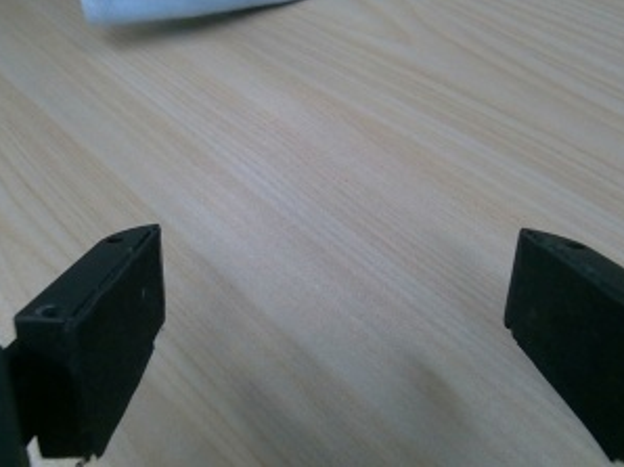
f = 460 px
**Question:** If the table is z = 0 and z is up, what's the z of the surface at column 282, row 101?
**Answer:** 0 inches.

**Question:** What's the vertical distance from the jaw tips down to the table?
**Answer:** 1 inch.

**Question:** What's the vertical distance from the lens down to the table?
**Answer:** 5 inches.

